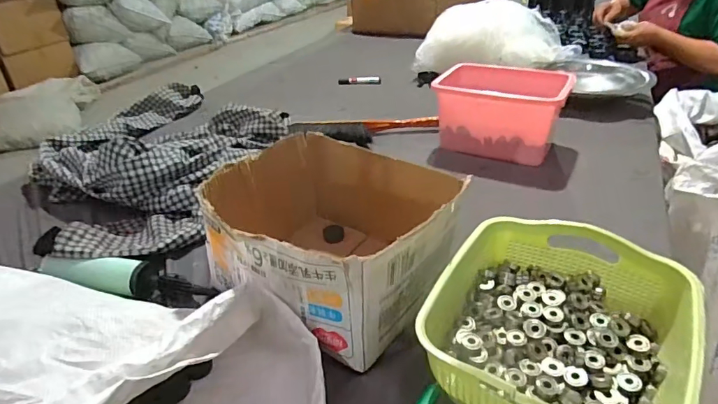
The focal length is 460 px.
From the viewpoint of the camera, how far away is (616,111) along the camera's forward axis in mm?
1303

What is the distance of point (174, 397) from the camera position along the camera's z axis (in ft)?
1.606

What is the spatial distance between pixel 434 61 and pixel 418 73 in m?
0.067

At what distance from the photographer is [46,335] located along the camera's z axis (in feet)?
1.570

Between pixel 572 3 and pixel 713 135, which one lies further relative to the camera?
pixel 572 3

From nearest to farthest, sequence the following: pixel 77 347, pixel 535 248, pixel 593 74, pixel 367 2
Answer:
pixel 77 347, pixel 535 248, pixel 593 74, pixel 367 2

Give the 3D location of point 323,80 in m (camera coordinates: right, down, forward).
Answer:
(-0.114, -0.393, 1.490)

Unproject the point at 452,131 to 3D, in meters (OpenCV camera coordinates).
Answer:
(0.202, -0.153, 0.996)

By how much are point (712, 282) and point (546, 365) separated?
1.764ft

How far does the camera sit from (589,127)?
1.074 metres

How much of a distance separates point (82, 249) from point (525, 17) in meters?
1.368

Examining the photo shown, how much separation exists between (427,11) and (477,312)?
1674mm

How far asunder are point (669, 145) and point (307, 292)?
1.135 m

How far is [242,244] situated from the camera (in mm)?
514

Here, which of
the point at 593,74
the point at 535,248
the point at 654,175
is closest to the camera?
the point at 535,248

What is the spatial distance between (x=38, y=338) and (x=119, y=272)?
0.581 ft

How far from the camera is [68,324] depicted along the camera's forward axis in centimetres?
49.4

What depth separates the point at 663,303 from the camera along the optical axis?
1.704 feet

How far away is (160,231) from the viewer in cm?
76.4

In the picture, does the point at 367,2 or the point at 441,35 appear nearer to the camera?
the point at 441,35

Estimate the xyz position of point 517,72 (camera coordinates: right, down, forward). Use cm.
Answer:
(35.4, -28.9, 103.2)

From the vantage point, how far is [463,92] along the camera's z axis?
95.3cm

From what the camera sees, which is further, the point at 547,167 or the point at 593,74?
the point at 593,74
